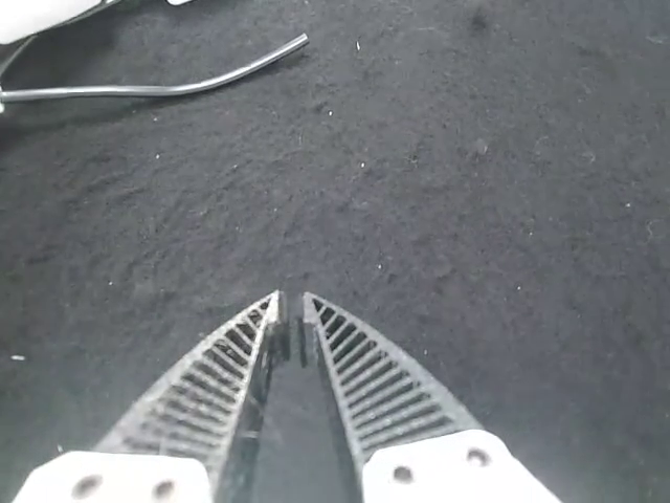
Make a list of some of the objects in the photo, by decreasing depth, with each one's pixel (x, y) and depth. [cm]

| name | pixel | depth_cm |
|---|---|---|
| white plastic object | [471, 465] | 7.7 |
| white plastic object | [72, 477] | 7.4 |

